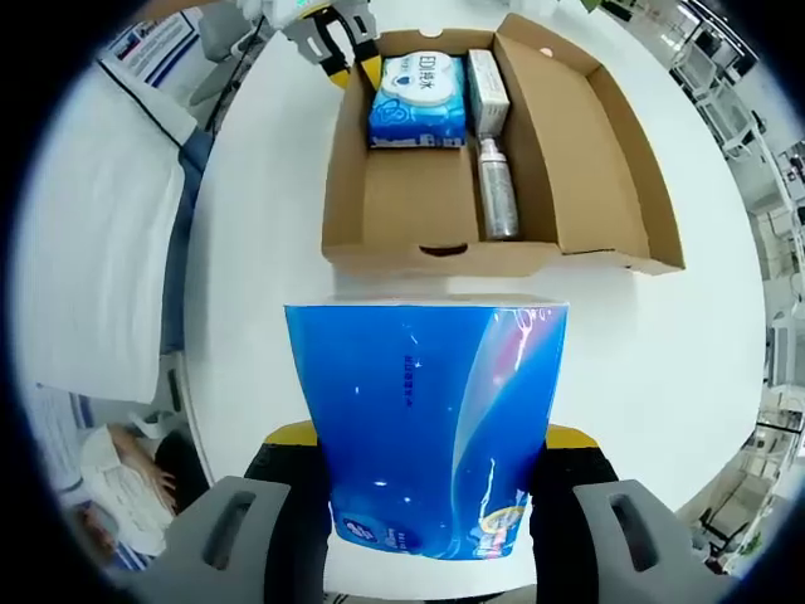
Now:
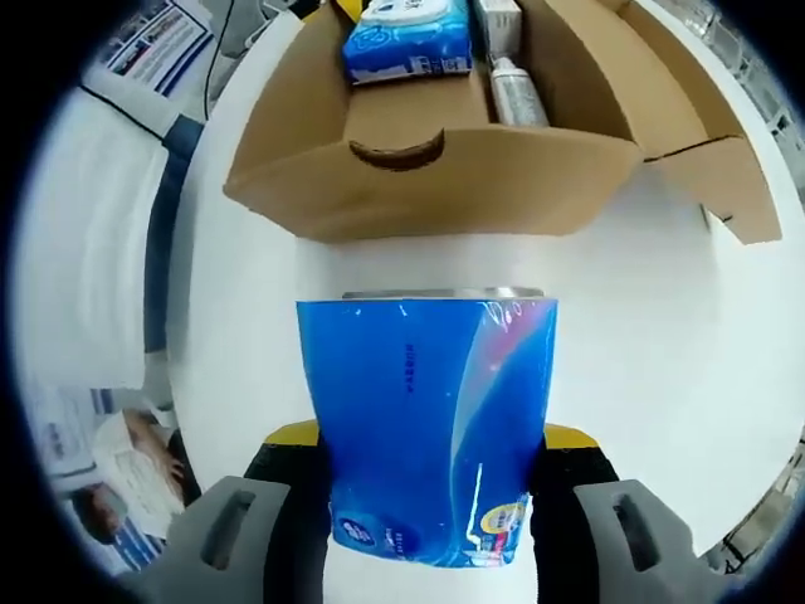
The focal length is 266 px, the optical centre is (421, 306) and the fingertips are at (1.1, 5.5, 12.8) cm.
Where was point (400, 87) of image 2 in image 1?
[407, 154]
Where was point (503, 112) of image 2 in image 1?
[486, 194]
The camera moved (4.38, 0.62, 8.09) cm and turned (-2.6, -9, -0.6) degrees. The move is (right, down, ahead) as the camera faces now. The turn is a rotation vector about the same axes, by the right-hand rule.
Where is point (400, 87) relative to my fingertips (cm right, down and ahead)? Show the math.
In image 1: (407, 154)
Lens distortion: too large to triangulate
Estimated depth ≈ 16.2 cm
Right of the camera ≈ -1.7 cm
Down from the camera ≈ -18.0 cm
Offset = (right, down, depth) − fingertips = (-1.7, -18.0, 16.2) − (1.1, 5.5, 12.8) = (-2.8, -23.5, 3.4) cm
Between the fingers? no
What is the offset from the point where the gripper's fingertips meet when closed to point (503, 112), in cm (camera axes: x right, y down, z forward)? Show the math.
In image 1: (486, 194)
Lens distortion: too large to triangulate
Estimated depth ≈ 12.2 cm
Right of the camera ≈ 4.9 cm
Down from the camera ≈ -11.6 cm
Offset = (right, down, depth) − fingertips = (4.9, -11.6, 12.2) − (1.1, 5.5, 12.8) = (3.8, -17.1, -0.6) cm
Between the fingers? no
